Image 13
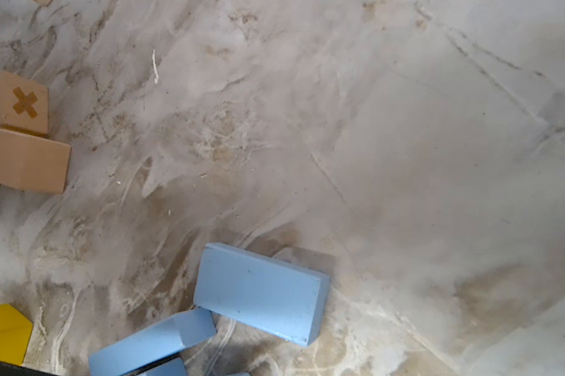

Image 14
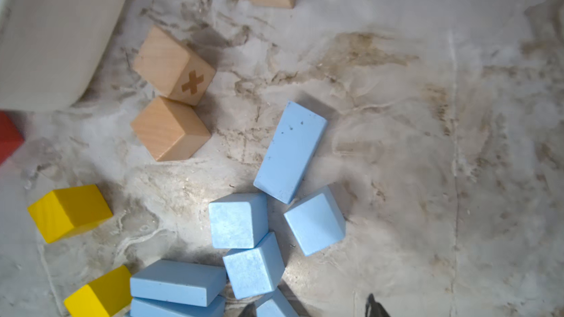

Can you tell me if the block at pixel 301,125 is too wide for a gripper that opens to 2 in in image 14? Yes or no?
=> No
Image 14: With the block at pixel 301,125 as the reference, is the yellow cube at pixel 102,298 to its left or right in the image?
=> Left
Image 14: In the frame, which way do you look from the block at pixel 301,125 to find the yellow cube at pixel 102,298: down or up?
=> Down
